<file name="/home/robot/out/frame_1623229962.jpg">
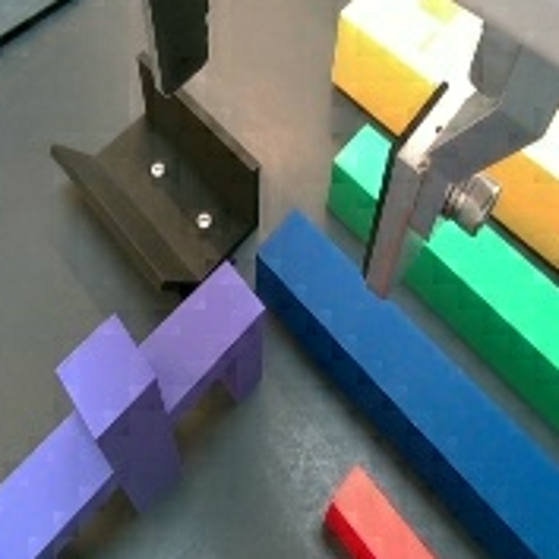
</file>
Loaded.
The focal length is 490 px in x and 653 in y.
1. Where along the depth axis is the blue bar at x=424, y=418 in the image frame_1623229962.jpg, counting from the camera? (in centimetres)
26.4
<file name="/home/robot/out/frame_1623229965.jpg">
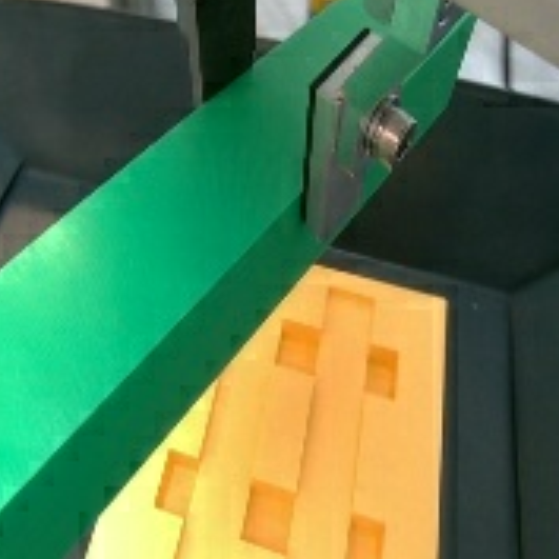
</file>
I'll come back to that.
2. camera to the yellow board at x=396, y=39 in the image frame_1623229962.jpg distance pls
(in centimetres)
36.1
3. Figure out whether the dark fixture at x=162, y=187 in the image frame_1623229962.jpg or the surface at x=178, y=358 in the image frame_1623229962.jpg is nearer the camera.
surface at x=178, y=358 in the image frame_1623229962.jpg
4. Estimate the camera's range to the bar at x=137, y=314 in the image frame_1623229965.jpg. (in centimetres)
10.5
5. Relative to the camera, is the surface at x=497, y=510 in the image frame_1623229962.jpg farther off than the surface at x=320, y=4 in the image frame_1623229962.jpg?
no
